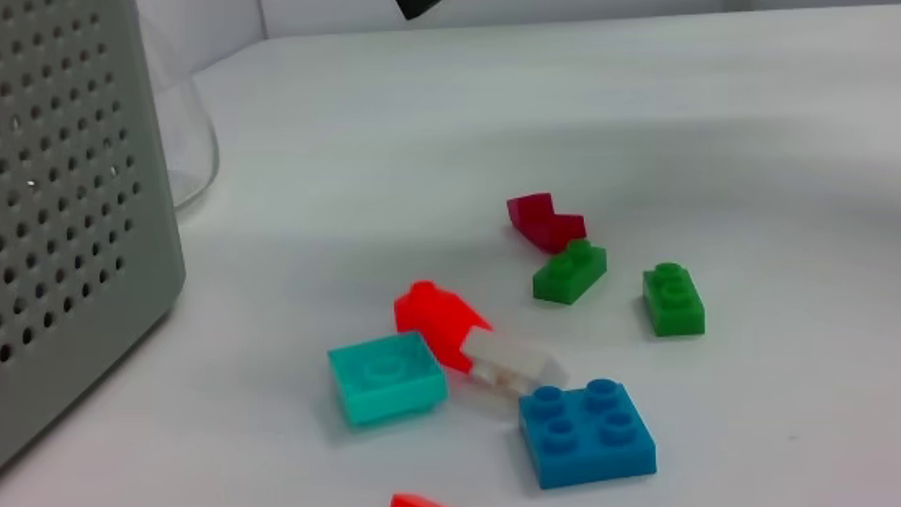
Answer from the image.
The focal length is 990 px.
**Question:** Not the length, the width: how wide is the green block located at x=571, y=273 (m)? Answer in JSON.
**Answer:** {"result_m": 0.016}

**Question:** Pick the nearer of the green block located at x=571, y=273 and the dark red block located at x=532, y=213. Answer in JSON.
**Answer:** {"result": "green block"}

